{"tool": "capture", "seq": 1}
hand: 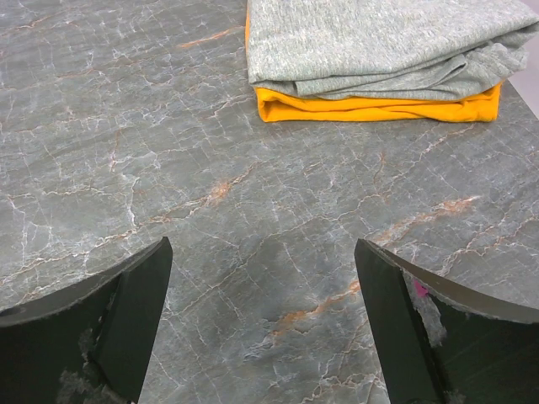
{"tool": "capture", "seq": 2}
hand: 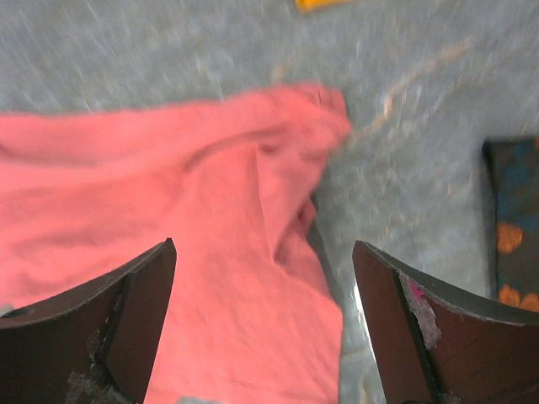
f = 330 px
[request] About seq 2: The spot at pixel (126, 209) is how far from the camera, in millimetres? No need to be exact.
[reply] 343 mm
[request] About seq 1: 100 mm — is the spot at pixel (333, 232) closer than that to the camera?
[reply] No
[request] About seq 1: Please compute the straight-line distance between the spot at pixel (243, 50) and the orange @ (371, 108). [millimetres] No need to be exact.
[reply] 135 mm
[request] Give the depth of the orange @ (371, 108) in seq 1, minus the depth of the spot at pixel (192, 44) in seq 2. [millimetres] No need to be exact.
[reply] -90 mm
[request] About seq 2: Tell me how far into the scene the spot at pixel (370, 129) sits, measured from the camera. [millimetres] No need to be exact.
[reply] 311 mm
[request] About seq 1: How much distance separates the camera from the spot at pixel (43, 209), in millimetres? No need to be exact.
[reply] 225 mm
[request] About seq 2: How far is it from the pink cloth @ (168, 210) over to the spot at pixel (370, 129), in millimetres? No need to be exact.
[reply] 214 mm
